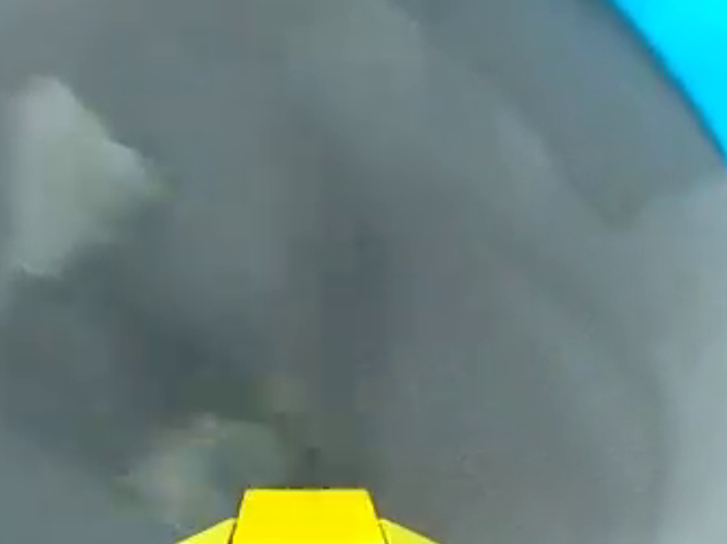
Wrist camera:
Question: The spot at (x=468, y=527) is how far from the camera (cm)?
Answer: 11.8 centimetres or so.

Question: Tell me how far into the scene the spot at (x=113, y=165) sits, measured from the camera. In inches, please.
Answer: 4.5 inches from the camera.

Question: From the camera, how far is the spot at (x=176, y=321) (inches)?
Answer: The spot at (x=176, y=321) sits about 4.5 inches away.

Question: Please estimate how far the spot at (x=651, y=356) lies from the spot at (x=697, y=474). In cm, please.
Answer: About 5.9 centimetres, straight-line.

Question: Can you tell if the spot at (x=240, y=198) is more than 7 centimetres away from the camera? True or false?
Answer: True

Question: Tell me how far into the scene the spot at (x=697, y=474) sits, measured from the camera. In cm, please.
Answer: I'd estimate 13.4 centimetres.

